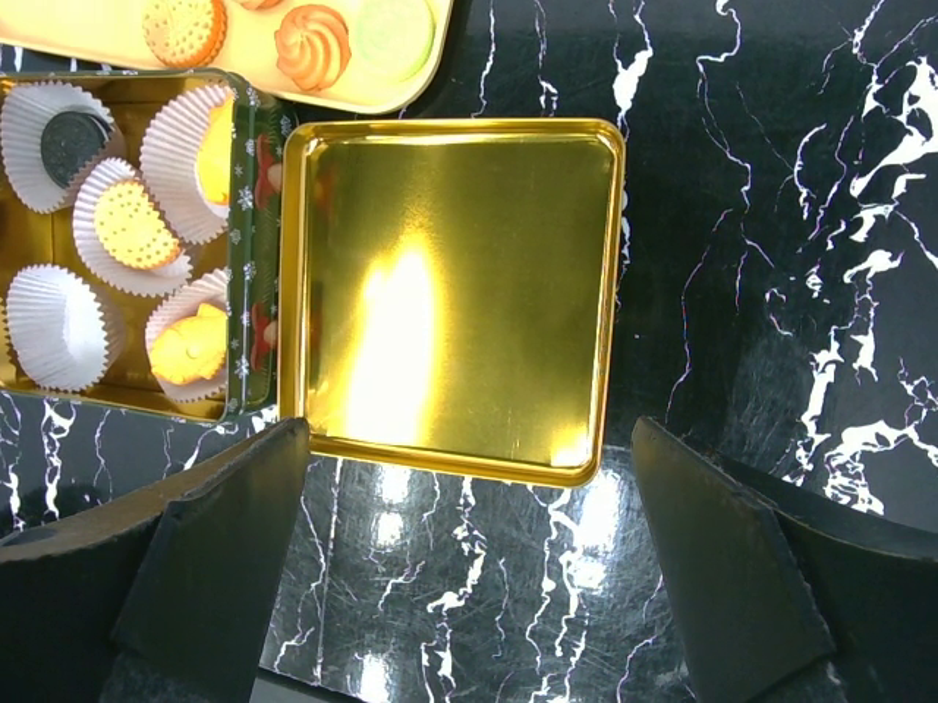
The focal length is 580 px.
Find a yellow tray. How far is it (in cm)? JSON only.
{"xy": [450, 245], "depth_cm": 29.5}
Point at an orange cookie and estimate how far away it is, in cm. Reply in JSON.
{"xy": [183, 30], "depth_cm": 30.5}
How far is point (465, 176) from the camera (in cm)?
28.9
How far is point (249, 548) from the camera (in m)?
0.11
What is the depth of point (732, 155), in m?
0.26
